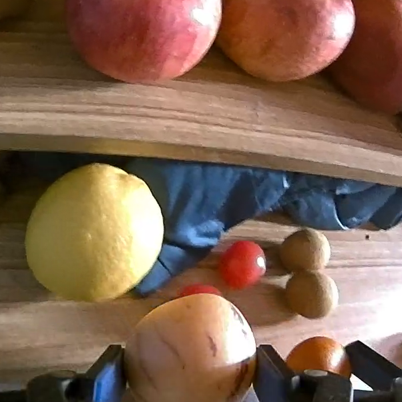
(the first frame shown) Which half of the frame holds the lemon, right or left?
left
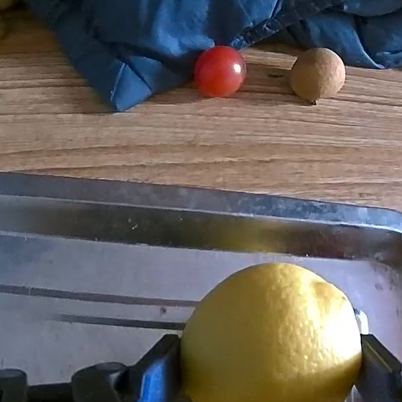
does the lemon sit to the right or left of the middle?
right
